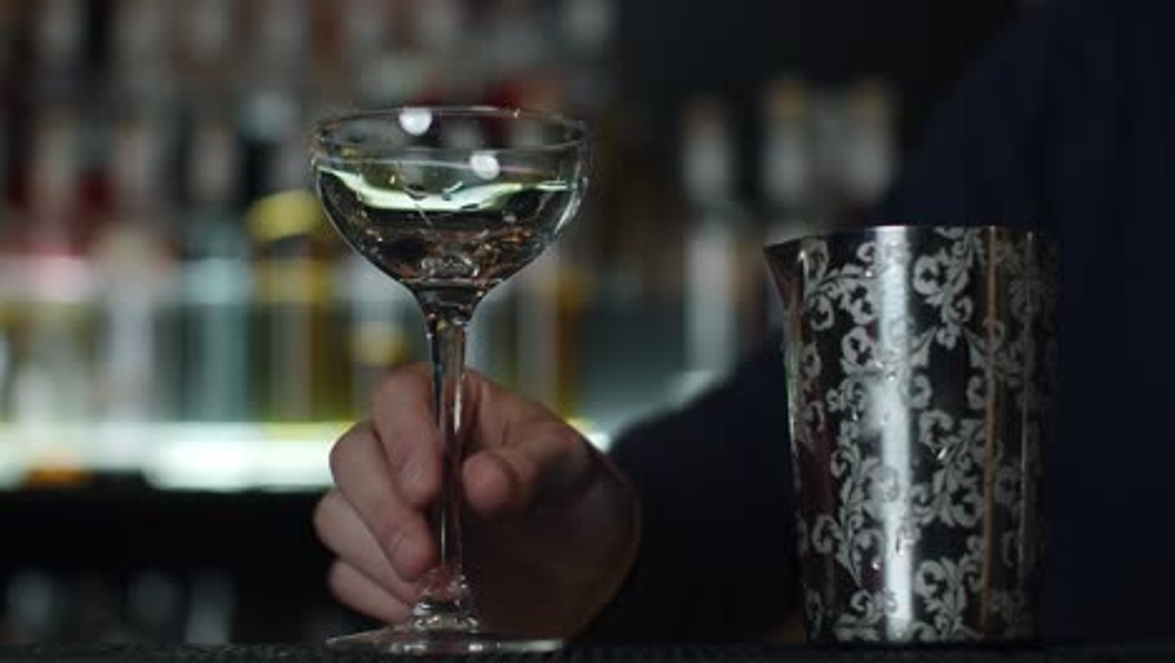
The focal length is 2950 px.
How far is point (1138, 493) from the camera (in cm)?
138.2
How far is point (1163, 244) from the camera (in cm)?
145.8
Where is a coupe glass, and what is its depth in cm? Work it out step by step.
Position in the image: (448, 262)
Edges: (443, 649), (453, 111)
Size in the image = √((453 − 443)² + (649 − 111)²) = 538 px
True size ≈ 17.7 cm
Depth = focal length × true size ÷ size in the image = 2950 × 17.7 ÷ 538 = 97.1 cm
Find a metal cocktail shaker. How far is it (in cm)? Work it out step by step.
Position in the image: (917, 428)
Edges: (917, 227), (922, 639)
Size in the image = √((922 − 917)² + (639 − 227)²) = 412 px
True size ≈ 12.3 cm
Depth = focal length × true size ÷ size in the image = 2950 × 12.3 ÷ 412 = 88.1 cm
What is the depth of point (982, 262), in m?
0.880
